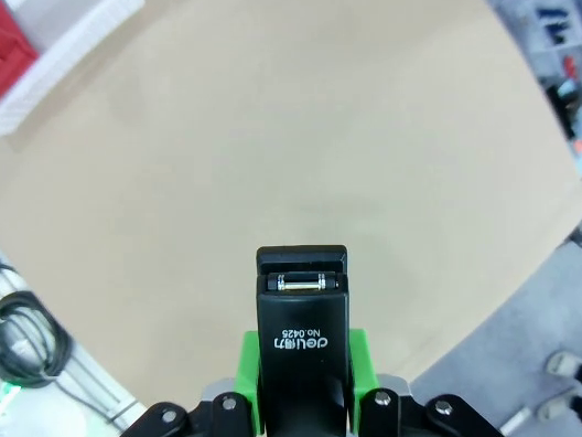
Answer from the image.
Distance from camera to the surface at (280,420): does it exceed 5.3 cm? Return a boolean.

True

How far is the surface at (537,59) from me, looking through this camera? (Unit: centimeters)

129.1

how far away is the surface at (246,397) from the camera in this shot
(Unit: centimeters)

10.7

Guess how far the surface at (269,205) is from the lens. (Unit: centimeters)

38.5

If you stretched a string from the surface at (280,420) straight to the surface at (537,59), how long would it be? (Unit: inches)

66.2

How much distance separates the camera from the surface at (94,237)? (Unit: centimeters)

37.0

